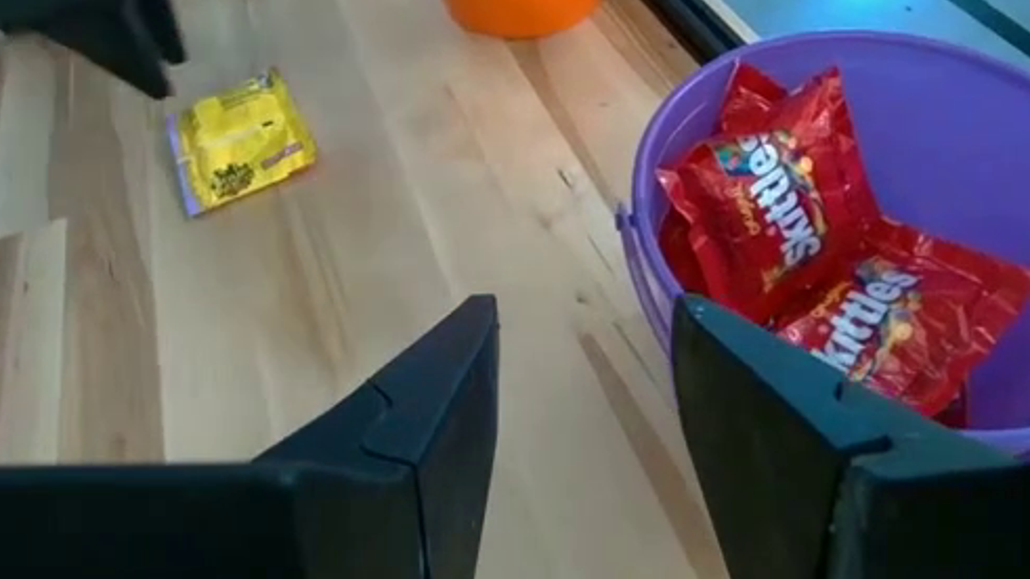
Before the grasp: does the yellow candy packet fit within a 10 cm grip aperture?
yes
